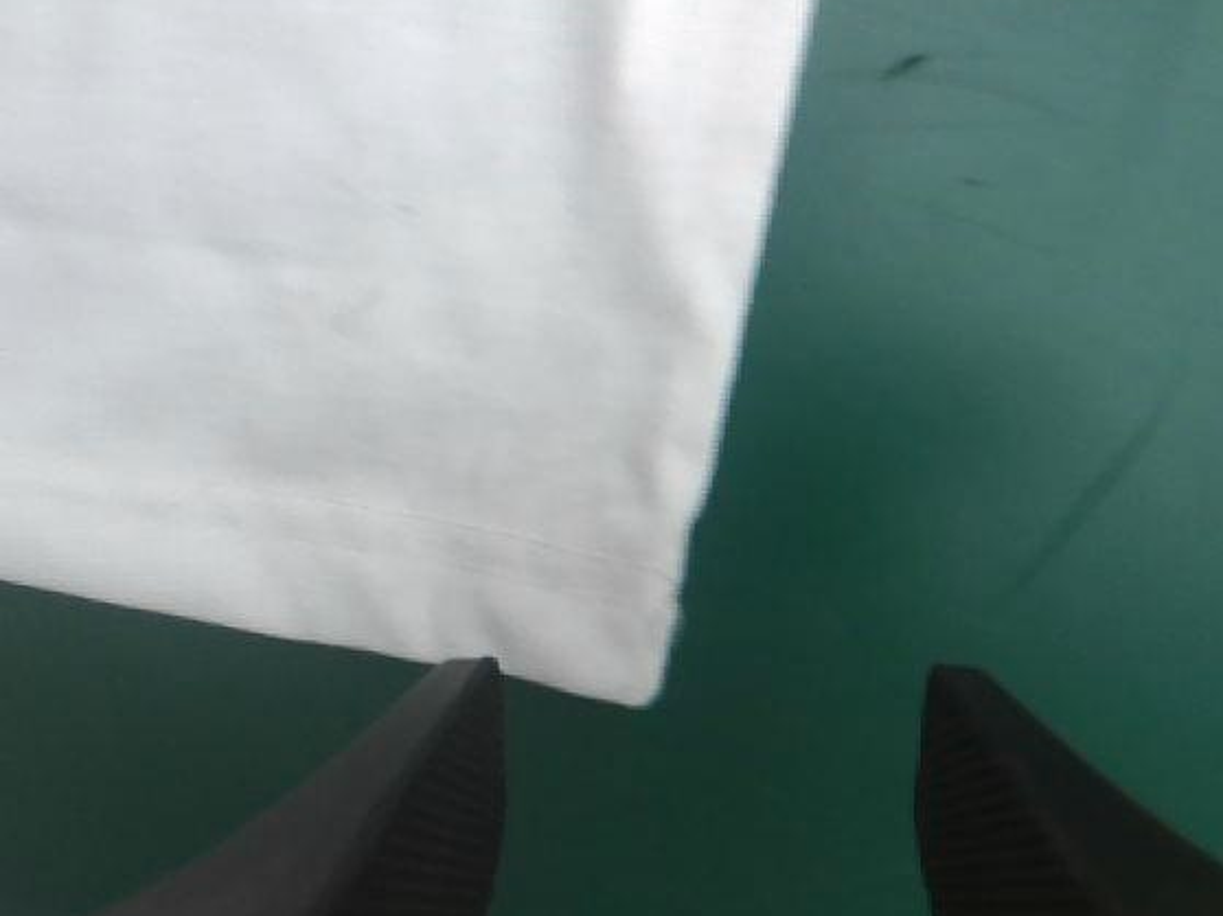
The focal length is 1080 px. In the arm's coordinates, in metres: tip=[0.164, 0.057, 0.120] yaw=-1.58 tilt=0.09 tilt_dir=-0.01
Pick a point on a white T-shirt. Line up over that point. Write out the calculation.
White T-shirt: pixel (378, 264)
Spot straight below the gripper: (708, 590)
Error right in the picture ≈ -0.046 m
Error up in the picture ≈ 0.049 m
Picture right, in the arm's axes = (cos(yaw), sin(yaw)) = (cos(-1.58), sin(-1.58)) = (-0.009, -1.000)
Picture up, in the arm's axes = (-sin(yaw), cos(yaw)) = (1.000, -0.009)
Move = error right · picture right + error up · picture up = -0.046 · (-0.009, -1.000) + 0.049 · (1.000, -0.009) = (0.049, 0.046) m
Target = tip + move = (0.164, 0.057) + (0.049, 0.046) = (0.213, 0.103) m
Length of the move = √(0.049² + 0.046²) = 0.067 m
Already lined up (within 0.02 m)? 0.067 ≥ 0.02, so no
